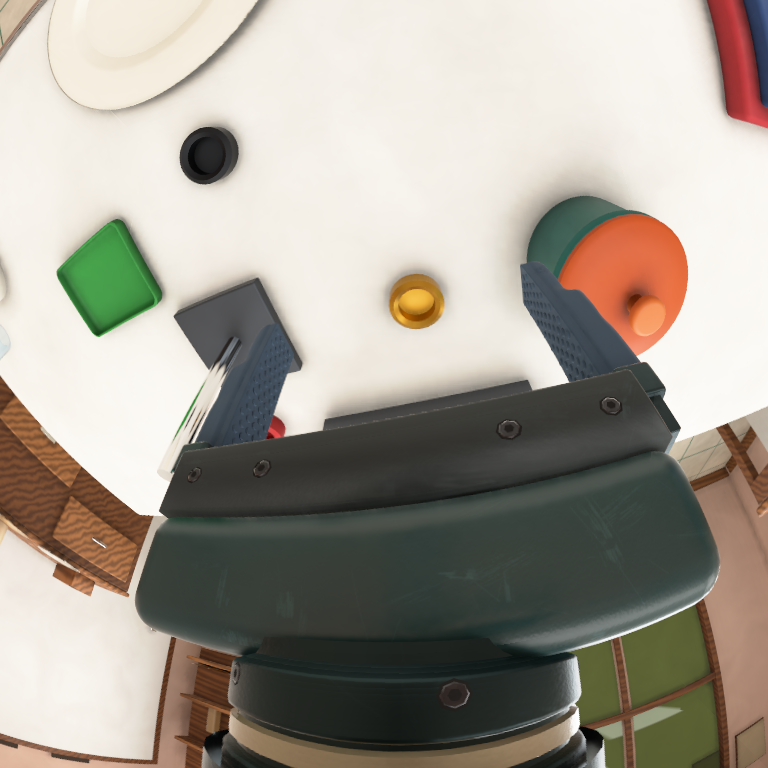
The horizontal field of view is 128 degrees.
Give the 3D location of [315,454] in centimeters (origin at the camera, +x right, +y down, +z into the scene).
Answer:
(-1.4, 1.4, 6.8)

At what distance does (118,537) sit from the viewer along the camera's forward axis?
126.7 cm

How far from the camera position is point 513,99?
0.588 ft

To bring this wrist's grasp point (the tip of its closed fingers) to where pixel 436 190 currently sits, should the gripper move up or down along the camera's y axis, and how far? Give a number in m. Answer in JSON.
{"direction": "up", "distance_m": 0.116}

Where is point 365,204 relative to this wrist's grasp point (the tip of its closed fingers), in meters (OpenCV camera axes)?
(-0.021, -0.107, 0.094)

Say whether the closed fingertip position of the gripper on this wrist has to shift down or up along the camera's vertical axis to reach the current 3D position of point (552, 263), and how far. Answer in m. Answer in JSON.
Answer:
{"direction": "up", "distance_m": 0.053}

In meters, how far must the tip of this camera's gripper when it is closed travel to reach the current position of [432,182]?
0.148

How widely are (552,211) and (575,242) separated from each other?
0.066m

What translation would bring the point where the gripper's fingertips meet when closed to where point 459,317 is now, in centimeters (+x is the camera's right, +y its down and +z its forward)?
(6.4, -2.9, 16.1)

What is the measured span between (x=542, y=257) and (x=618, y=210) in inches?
2.83

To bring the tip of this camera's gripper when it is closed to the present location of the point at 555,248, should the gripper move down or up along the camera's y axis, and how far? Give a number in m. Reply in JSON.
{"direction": "up", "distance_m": 0.064}

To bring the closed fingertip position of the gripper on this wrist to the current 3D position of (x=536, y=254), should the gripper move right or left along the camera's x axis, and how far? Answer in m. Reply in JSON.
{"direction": "right", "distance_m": 0.115}

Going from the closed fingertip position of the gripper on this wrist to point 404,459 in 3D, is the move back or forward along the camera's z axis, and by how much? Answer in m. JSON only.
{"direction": "back", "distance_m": 0.088}

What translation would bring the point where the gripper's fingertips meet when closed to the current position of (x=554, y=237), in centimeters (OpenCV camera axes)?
(11.9, -7.5, 6.7)

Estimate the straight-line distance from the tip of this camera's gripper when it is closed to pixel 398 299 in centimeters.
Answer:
14.0

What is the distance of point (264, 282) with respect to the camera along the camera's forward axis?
11.36 inches

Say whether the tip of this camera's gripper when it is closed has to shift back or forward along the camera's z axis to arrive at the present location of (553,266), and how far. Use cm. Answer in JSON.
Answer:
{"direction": "forward", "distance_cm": 6.5}

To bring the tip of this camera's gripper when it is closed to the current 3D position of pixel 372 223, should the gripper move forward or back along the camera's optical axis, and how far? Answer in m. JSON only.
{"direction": "forward", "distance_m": 0.105}

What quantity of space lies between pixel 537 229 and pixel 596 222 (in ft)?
0.233

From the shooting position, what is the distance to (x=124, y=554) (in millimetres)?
1265
